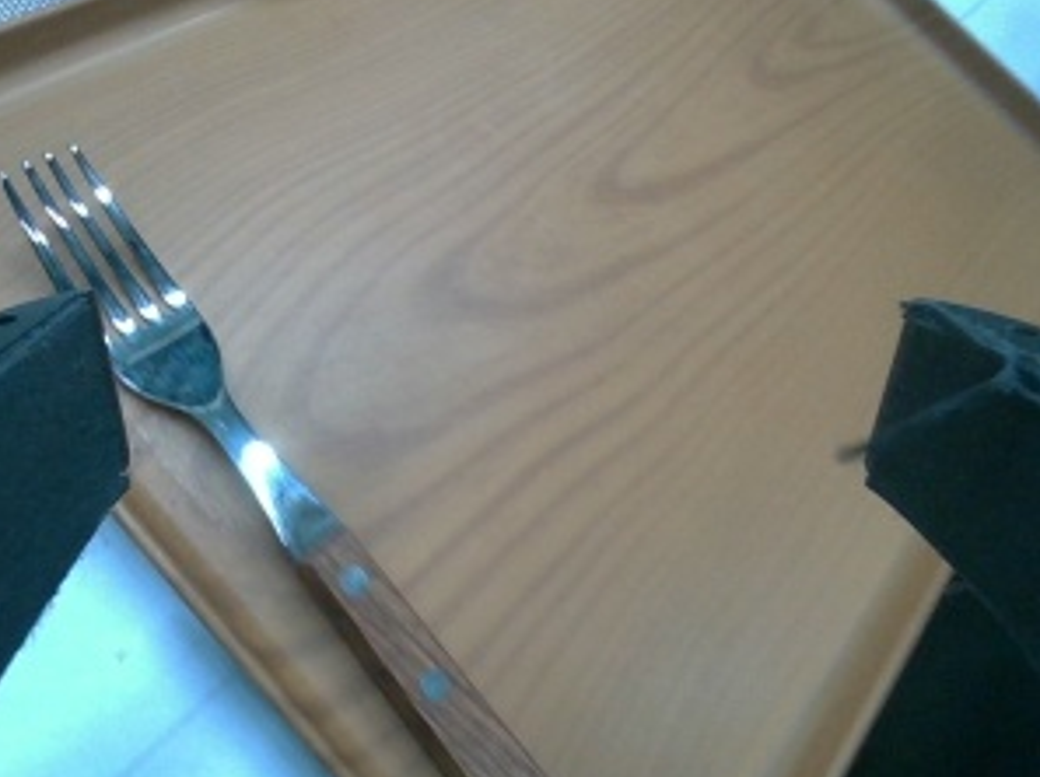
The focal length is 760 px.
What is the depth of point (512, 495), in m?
0.188
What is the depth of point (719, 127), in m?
0.265
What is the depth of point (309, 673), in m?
0.158
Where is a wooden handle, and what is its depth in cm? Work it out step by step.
Location: (484, 761)
Opposite edges: (399, 712), (457, 666)
Span in the image = sqrt((457 - 399)^2 + (712 - 666)^2) = 74 px
True span ≈ 1.6 cm
Distance = focal length * true span / span in the image = 760 * 1.6 / 74 = 16.4 cm
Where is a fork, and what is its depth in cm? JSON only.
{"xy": [159, 334], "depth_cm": 17.3}
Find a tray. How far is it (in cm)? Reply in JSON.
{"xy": [555, 208], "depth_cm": 22.8}
